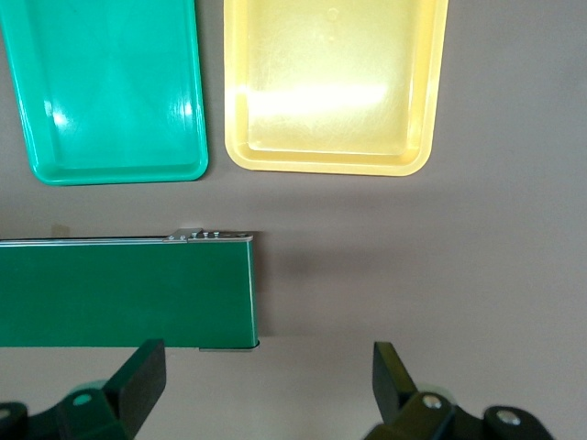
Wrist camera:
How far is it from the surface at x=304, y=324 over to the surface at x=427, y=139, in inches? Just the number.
12.6
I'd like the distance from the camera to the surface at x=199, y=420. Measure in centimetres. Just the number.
59.7
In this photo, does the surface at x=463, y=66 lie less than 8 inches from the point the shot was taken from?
No
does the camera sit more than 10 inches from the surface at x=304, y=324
Yes
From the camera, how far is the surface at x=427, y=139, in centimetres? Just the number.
44.8
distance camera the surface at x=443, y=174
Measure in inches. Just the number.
19.0
